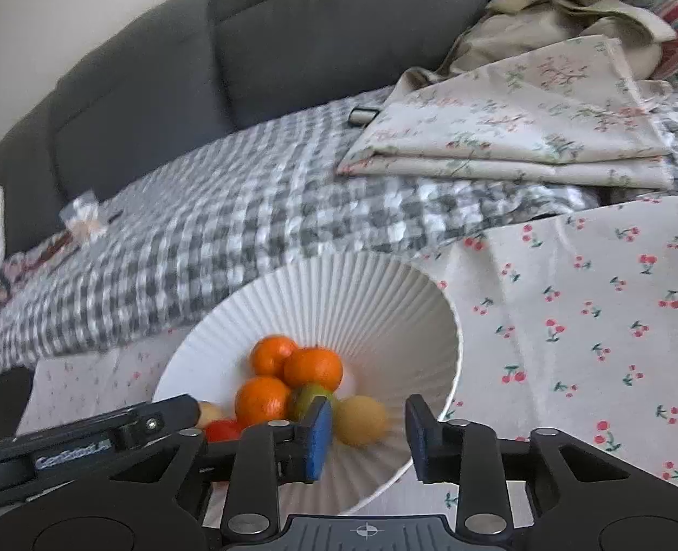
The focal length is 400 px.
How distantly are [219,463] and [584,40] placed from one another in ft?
1.61

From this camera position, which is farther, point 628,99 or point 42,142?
point 42,142

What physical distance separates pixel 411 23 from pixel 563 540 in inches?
30.36

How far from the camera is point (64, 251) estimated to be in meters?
0.75

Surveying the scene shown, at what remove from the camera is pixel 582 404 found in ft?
0.59

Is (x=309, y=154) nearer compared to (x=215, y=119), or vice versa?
(x=309, y=154)

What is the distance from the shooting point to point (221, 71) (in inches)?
31.12

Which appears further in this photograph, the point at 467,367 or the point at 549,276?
the point at 549,276

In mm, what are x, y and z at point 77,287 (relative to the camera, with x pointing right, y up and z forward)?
(-338, -8, 445)

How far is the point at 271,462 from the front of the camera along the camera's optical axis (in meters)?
0.07

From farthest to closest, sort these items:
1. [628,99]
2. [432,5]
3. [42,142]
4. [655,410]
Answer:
[42,142] > [432,5] > [628,99] > [655,410]

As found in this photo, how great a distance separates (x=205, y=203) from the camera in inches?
17.61

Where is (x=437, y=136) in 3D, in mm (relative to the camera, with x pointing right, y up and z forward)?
(86, 125, 338)

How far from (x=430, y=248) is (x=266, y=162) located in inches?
11.20

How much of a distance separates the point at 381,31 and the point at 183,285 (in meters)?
0.57

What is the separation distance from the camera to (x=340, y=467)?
0.19m

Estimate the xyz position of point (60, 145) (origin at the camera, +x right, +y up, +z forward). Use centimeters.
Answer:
(-78.6, 38.1, 90.3)

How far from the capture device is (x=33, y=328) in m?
0.46

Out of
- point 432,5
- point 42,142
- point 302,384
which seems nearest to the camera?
point 302,384

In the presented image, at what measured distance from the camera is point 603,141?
0.916 feet

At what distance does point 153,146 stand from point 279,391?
0.81m

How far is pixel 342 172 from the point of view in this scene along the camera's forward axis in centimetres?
38.8

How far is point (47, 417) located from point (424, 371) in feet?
1.48
